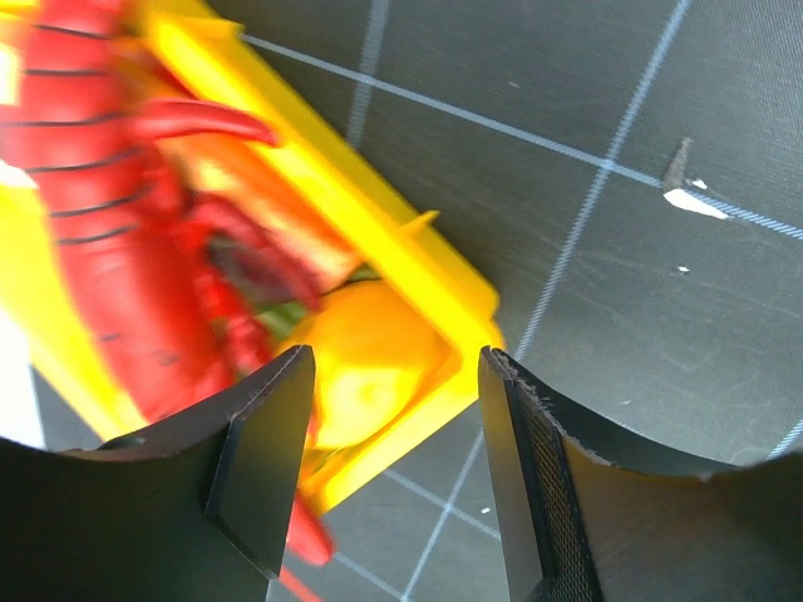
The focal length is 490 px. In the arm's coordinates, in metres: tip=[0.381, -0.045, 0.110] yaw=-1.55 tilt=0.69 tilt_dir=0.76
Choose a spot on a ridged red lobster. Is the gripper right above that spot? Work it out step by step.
Ridged red lobster: at (88, 213)
Spot straight below the gripper: (439, 321)
Error right in the picture ≈ -0.099 m
Error up in the picture ≈ 0.039 m
Picture right, in the arm's axes = (cos(yaw), sin(yaw)) = (cos(-1.55), sin(-1.55)) = (0.021, -1.000)
Picture up, in the arm's axes = (-sin(yaw), cos(yaw)) = (1.000, 0.021)
Move = error right * picture right + error up * picture up = -0.099 * (0.021, -1.000) + 0.039 * (1.000, 0.021) = (0.037, 0.100) m
New position = tip + move = (0.381, -0.045) + (0.037, 0.100) = (0.418, 0.055) m
Distance to move = sqrt(0.037^2 + 0.100^2) = 0.107 m
Lined up (within 0.02 m)? 0.107 >= 0.02, so no
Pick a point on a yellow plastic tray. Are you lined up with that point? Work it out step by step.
Yellow plastic tray: at (414, 270)
Spot straight below the gripper: (439, 321)
Error right in the picture ≈ -0.012 m
Error up in the picture ≈ 0.017 m
Picture right, in the arm's axes = (cos(yaw), sin(yaw)) = (cos(-1.55), sin(-1.55)) = (0.021, -1.000)
Picture up, in the arm's axes = (-sin(yaw), cos(yaw)) = (1.000, 0.021)
Move = error right * picture right + error up * picture up = -0.012 * (0.021, -1.000) + 0.017 * (1.000, 0.021) = (0.017, 0.012) m
New position = tip + move = (0.381, -0.045) + (0.017, 0.012) = (0.398, -0.033) m
Distance to move = sqrt(0.017^2 + 0.012^2) = 0.021 m
Lined up (within 0.02 m)? 0.021 >= 0.02, so no
